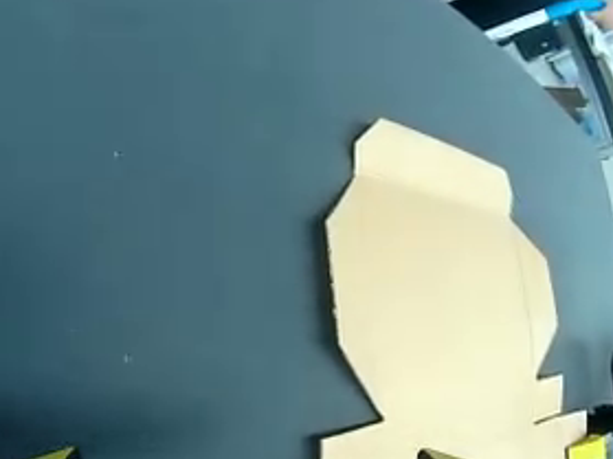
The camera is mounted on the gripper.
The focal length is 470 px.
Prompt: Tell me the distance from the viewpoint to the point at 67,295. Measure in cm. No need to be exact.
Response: 16

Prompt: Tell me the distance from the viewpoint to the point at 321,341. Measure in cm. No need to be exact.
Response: 23

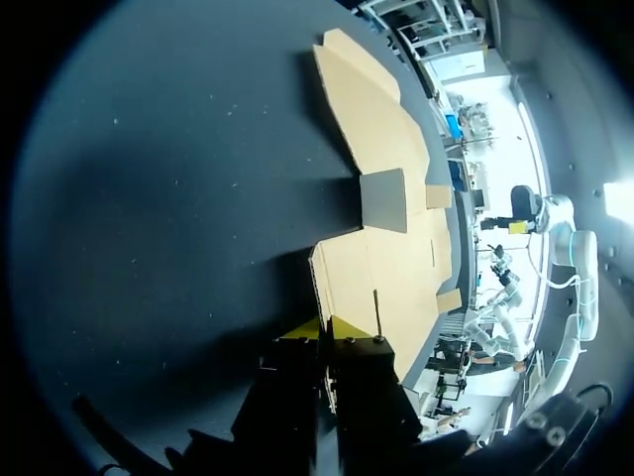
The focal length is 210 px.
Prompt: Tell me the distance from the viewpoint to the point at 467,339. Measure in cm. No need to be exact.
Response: 149

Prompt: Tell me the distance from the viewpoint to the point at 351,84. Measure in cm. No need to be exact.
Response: 15

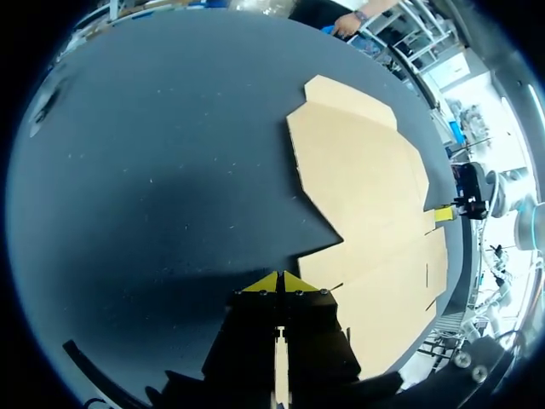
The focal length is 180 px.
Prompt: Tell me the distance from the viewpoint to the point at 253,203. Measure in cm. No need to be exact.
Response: 12

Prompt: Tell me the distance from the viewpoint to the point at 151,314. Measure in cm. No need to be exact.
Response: 8

